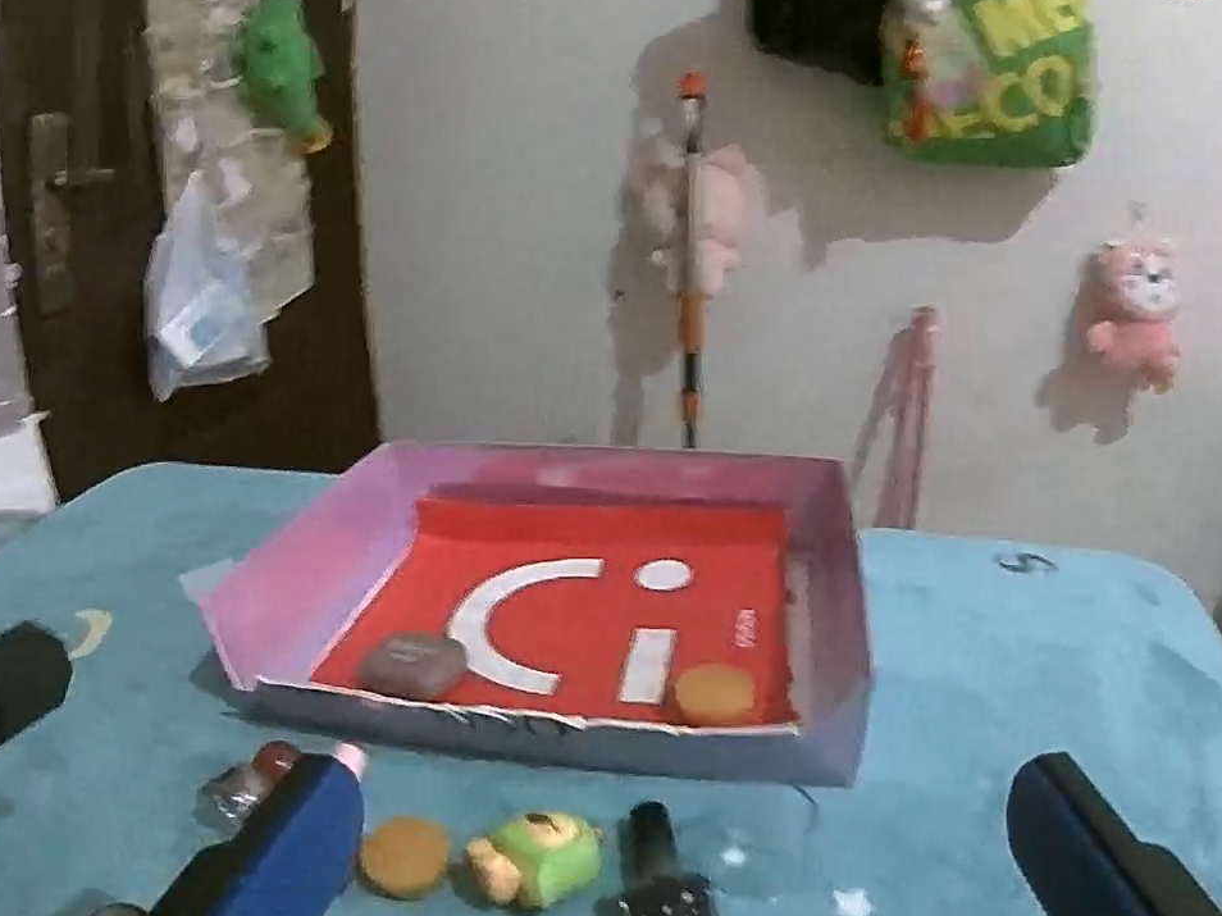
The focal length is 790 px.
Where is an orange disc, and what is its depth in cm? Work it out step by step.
Pixel: (715, 692)
Edge pixels: (673, 693), (755, 693)
Size in pixels = 755 − 673 = 82 px
Actual size ≈ 3.9 cm
Depth = focal length × actual size / size in pixels = 790 × 3.9 / 82 = 37.6 cm
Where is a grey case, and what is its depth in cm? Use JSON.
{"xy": [413, 661], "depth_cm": 37.6}
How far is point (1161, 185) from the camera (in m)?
1.044
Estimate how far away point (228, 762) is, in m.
0.333
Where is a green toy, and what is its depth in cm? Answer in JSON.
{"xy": [541, 858], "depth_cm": 26.2}
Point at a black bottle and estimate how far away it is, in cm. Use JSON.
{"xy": [666, 897], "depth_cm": 26.1}
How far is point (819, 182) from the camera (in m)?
1.186
